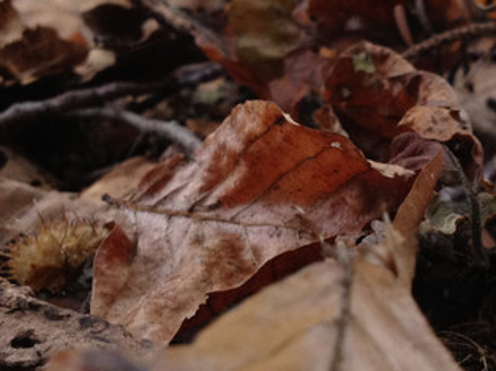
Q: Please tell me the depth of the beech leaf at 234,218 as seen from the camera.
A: Around 19.9 cm.
